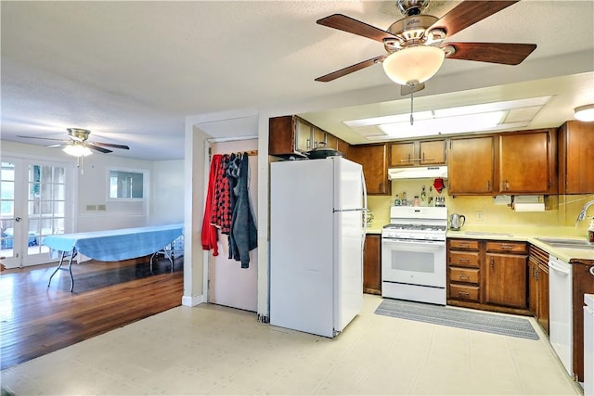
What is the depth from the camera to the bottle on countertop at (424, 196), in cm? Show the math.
Edge pixels: (423, 185), (423, 206)
Real span parallel to the image plane ≈ 29.4 cm
Span in the image = 206 - 185 = 21 px
Focal length ≈ 310 px
Distance from the camera = focal length * real span / span in the image = 310 * 29.4 / 21 = 434.0 cm
